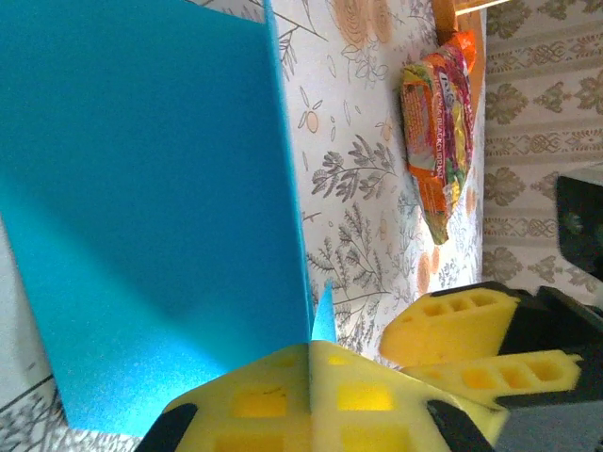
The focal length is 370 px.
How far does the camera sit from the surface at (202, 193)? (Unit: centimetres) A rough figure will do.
10 centimetres
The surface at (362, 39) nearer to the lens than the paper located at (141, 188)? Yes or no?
No
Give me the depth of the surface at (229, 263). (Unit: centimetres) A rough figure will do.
11 centimetres
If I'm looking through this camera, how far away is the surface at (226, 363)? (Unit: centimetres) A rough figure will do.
12 centimetres
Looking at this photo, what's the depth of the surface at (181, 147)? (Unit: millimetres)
94 millimetres
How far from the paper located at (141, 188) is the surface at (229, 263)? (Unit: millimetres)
35 millimetres
